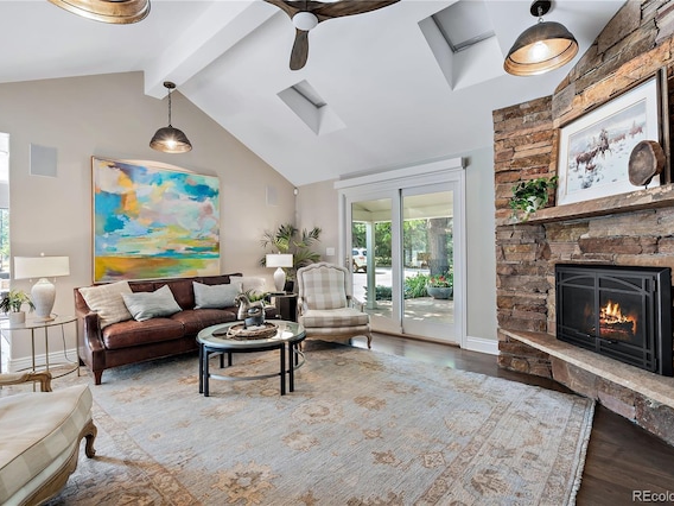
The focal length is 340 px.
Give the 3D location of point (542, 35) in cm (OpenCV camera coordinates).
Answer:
(133, -141, 226)

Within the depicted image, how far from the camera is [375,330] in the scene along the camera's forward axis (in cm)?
533

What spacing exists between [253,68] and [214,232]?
2.35m

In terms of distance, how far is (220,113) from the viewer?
16.6ft

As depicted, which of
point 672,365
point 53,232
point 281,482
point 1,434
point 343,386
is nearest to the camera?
point 1,434

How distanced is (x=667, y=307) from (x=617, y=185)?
0.85 m

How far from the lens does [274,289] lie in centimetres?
601

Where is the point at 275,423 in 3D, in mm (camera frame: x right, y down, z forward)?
(-428, 1192, 2400)

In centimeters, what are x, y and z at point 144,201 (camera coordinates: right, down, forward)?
(-253, -68, 446)

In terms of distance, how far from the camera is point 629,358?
2362 mm

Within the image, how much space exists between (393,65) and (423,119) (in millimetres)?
801

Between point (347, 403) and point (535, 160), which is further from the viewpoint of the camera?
point (535, 160)

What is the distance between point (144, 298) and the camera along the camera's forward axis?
3774 millimetres

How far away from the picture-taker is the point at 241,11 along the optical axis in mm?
2873

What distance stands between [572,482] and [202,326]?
342cm

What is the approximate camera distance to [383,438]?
2.21 meters

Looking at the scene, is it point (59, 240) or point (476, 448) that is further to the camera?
point (59, 240)

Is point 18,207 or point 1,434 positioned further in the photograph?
point 18,207

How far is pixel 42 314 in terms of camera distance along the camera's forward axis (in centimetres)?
328

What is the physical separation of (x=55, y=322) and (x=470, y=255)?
14.8 ft

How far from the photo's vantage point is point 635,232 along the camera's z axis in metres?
2.42

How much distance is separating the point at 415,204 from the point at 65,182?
4363 mm

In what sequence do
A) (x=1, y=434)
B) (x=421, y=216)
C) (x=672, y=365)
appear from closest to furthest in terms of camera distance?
1. (x=1, y=434)
2. (x=672, y=365)
3. (x=421, y=216)
